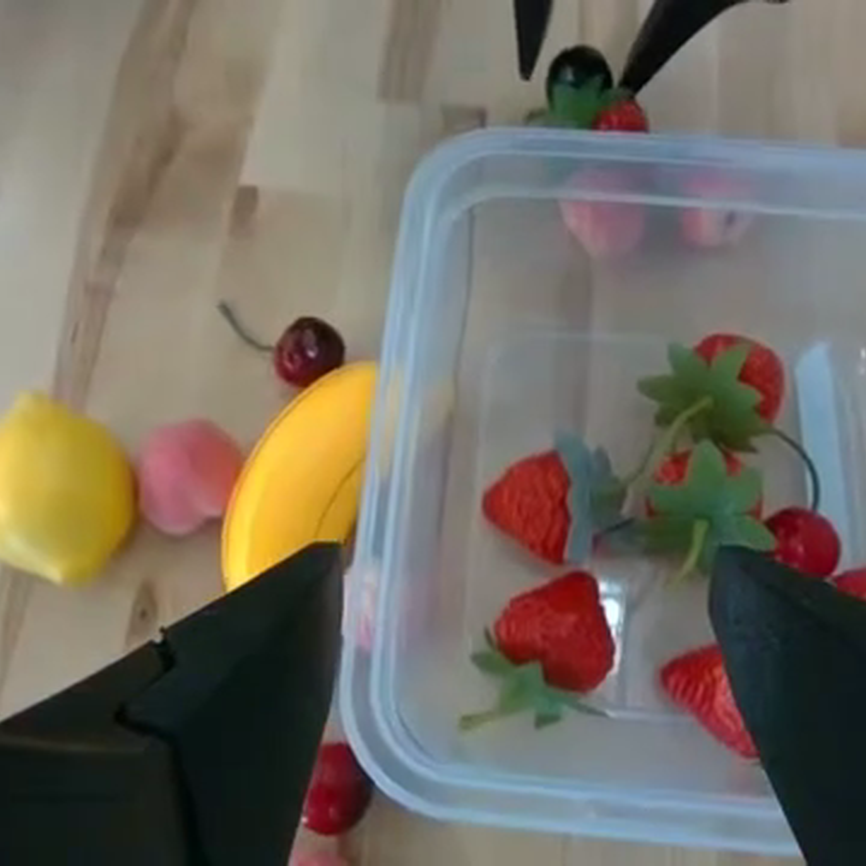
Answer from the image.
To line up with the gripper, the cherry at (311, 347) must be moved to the right in this image.
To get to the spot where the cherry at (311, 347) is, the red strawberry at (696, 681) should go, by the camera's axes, 10.9 centimetres to the left, 9.3 centimetres up and 3.8 centimetres forward.
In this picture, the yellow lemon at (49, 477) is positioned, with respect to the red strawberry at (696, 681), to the left.
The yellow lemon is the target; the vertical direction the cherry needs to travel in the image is down.
